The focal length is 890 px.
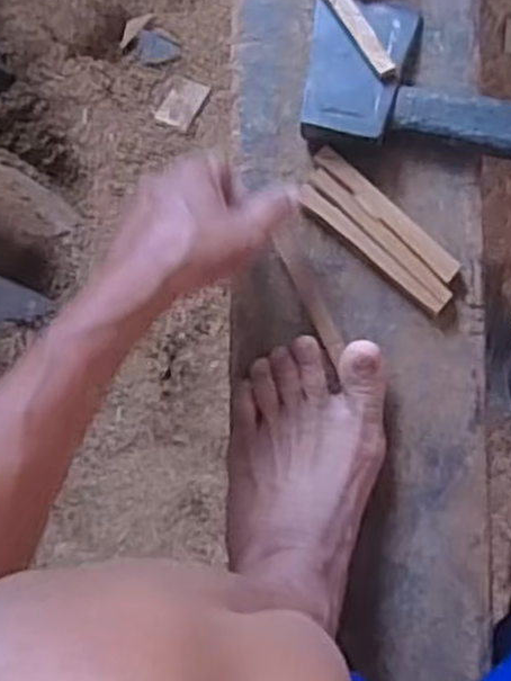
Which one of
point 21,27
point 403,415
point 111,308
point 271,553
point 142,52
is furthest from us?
point 142,52

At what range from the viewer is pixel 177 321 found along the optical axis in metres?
1.09

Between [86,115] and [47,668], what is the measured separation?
3.226 feet

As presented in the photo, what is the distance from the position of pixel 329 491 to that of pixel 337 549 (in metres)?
0.03

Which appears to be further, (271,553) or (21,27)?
(21,27)

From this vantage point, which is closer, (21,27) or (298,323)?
(298,323)

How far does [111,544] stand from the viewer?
3.316 ft

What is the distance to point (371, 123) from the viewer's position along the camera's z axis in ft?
1.90

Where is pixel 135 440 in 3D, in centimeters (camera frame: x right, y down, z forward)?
(-13.4, 10.8, 103.4)

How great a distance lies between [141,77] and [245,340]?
634mm

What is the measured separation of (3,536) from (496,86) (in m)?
0.98

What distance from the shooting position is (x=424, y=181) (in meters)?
0.61

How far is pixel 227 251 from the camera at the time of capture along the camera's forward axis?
0.51 m

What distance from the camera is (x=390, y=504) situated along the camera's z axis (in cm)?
61.2

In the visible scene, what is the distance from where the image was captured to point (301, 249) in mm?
611

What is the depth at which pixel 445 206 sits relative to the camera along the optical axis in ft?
1.99

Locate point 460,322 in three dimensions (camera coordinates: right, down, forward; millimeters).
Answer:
(140, -14, 603)

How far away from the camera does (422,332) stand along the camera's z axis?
60.5 cm

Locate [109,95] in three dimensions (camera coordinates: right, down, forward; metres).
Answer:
(-0.186, -0.316, 1.115)

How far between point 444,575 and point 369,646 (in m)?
0.07

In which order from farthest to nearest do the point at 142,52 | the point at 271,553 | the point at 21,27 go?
1. the point at 142,52
2. the point at 21,27
3. the point at 271,553

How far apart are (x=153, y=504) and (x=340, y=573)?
0.50 metres
